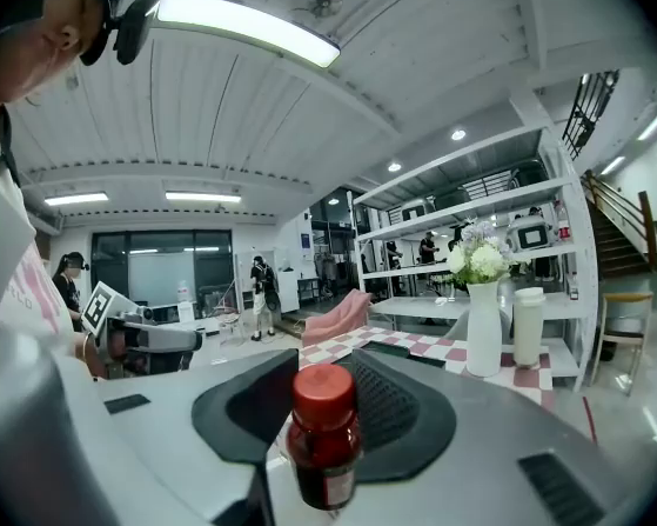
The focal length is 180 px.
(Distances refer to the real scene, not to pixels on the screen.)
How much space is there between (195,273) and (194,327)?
1379 millimetres

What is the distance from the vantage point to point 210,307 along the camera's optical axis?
151.09 inches

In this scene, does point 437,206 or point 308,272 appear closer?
point 437,206

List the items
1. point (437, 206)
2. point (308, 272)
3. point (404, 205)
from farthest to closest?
point (308, 272), point (404, 205), point (437, 206)

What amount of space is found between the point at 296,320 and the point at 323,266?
220.3 centimetres

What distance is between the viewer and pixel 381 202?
2.059m

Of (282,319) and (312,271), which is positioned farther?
(312,271)

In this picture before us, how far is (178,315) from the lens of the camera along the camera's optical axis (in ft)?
11.027

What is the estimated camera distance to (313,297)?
17.471ft

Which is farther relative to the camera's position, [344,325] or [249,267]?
[249,267]

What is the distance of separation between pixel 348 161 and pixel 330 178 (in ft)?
1.522

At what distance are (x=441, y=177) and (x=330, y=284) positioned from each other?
15.195 feet

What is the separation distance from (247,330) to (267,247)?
2.211 meters

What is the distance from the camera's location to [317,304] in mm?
5193

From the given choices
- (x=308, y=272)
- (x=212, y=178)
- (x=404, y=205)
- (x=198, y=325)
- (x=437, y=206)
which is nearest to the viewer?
(x=437, y=206)

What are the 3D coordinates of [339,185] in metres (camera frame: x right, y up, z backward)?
(0.190, 1.382, -3.003)

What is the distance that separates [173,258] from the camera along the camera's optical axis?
3483 millimetres

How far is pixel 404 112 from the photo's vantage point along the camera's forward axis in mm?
1727

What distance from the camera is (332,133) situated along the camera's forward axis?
2.085 meters

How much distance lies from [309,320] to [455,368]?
175.7 centimetres

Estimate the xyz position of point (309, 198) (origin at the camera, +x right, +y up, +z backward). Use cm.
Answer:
(-39.5, 136.9, -360.8)

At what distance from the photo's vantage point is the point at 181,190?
8.462ft

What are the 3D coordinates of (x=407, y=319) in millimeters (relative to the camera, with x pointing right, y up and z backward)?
(1072, -766, -2239)
